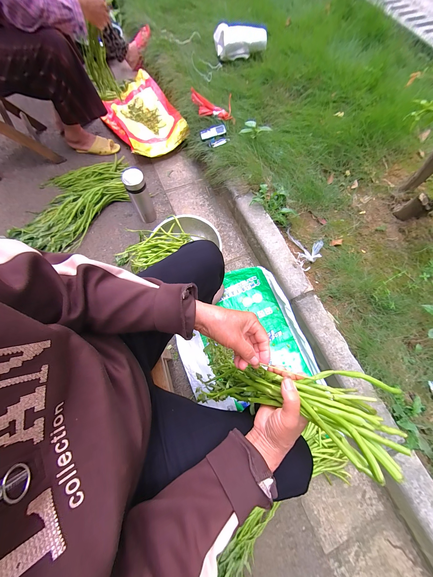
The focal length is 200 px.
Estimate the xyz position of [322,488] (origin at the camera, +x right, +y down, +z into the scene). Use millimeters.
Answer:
(357, 676, 689)

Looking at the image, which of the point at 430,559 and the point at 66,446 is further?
the point at 430,559

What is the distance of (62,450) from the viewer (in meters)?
0.200

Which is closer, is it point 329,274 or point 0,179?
point 329,274

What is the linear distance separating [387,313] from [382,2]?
2.193 metres

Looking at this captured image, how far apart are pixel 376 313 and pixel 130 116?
166.6cm

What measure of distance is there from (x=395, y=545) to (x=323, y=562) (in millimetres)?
249

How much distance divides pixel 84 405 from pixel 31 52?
1.175 metres

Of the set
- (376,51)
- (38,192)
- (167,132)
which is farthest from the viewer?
(376,51)

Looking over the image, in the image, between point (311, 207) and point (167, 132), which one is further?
point (167, 132)

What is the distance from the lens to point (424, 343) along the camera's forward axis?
30.75 inches

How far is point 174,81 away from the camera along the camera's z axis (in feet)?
3.684

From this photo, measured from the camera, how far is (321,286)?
33.22 inches

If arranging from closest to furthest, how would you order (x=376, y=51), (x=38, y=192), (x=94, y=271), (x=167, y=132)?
(x=94, y=271) < (x=38, y=192) < (x=167, y=132) < (x=376, y=51)

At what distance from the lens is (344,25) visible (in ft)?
4.476

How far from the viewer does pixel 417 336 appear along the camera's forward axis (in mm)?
786

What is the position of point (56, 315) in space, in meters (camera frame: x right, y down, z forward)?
(-0.199, 0.034, 0.254)

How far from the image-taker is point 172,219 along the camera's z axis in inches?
35.01

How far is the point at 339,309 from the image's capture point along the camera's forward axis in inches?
32.25

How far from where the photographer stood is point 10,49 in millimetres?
703

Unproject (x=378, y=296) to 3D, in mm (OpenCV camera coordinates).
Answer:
(651, 34, 821)

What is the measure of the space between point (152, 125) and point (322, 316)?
139.1 cm

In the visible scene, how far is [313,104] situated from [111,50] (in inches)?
49.99
